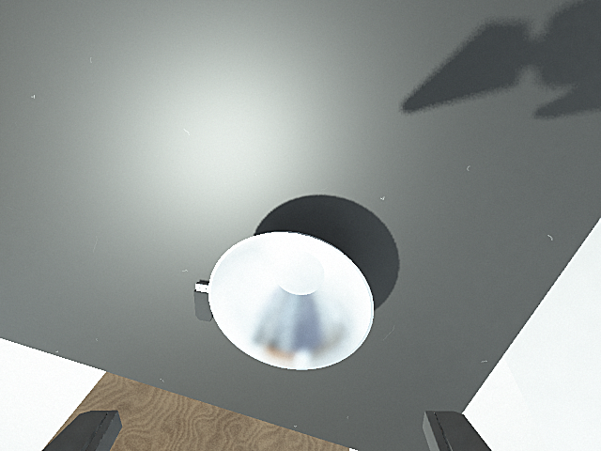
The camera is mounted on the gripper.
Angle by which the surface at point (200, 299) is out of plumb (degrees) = 90 deg
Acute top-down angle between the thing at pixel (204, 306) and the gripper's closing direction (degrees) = 85 deg
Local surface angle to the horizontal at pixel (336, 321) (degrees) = 50 deg
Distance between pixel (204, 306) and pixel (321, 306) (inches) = 4.8 in
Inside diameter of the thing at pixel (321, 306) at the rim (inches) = 5.2 in
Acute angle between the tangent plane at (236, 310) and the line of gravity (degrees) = 36 deg
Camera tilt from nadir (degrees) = 26 deg
